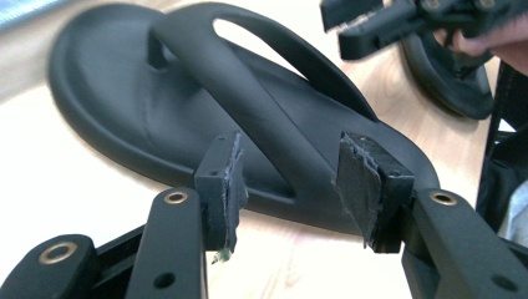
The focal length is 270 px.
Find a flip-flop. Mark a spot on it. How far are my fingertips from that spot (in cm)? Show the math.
Where the fingertips would meet: pixel (287, 167), depth ≈ 11.4 cm
Flip-flop: pixel (155, 84), depth ≈ 17.2 cm
Ahead = object depth - fingertip depth = 17.2 - 11.4 = 5.8 cm
Right of the fingertips ≈ -7.9 cm
Down from the fingertips ≈ -4.9 cm
Straight-line distance = sqrt(ahead^2 + right^2 + down^2) = sqrt(5.8^2 + (-7.9)^2 + (-4.9)^2) = 11.0 cm
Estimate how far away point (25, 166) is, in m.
0.143
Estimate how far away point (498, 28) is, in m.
0.162
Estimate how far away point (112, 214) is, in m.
0.149
